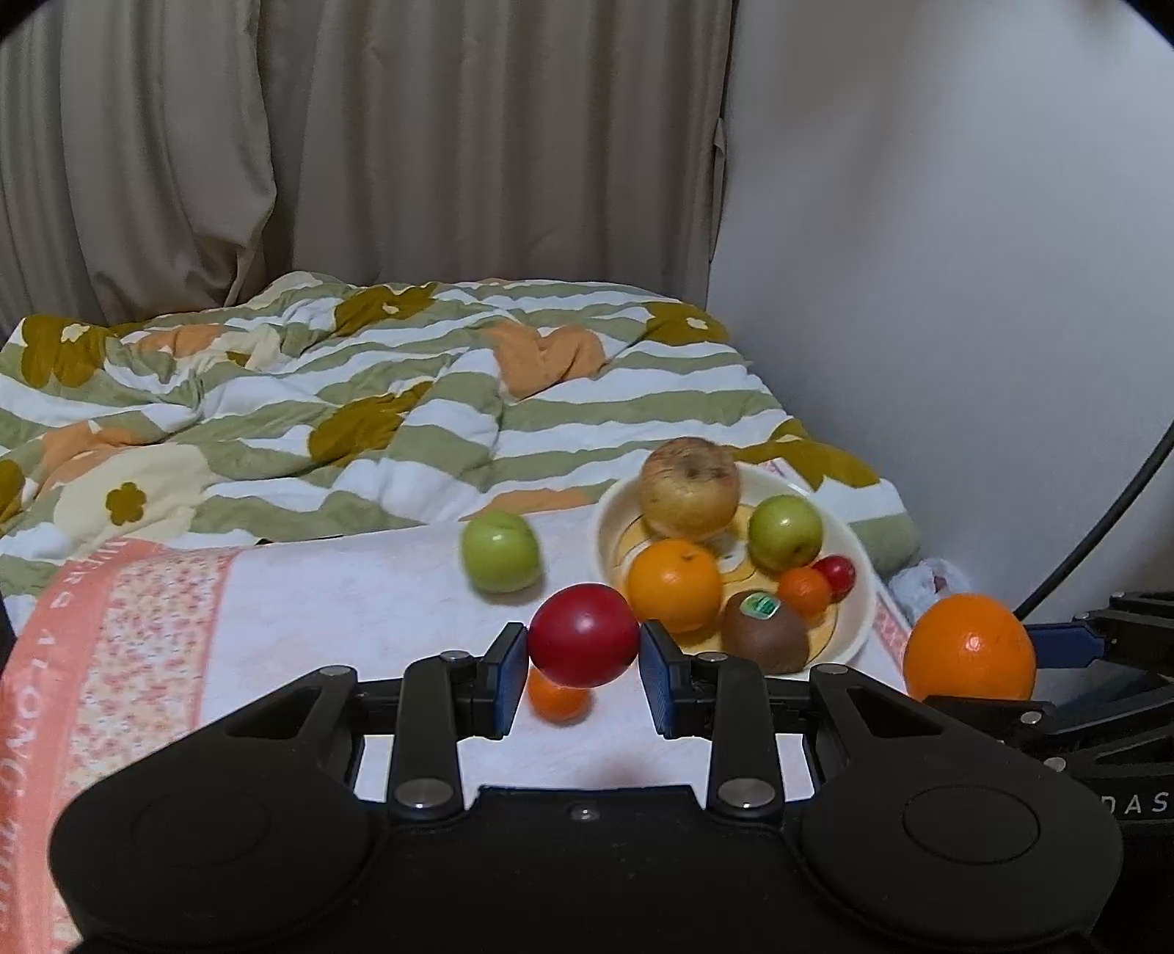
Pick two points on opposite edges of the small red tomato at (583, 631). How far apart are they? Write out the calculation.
Physical size ≈ 3.0 cm
Edge pixels: (583, 583), (583, 687)
Apparent size = 687 - 583 = 104 px
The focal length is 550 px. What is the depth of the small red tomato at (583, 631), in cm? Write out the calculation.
Depth = focal length × physical size / apparent size = 550 × 3.0 / 104 = 15.9 cm
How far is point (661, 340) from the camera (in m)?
1.042
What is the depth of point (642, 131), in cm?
114.7
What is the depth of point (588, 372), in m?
0.932
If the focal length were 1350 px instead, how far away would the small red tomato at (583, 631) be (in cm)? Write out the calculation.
Depth = focal length × physical size / apparent size = 1350 × 3.0 / 104 = 38.9 cm
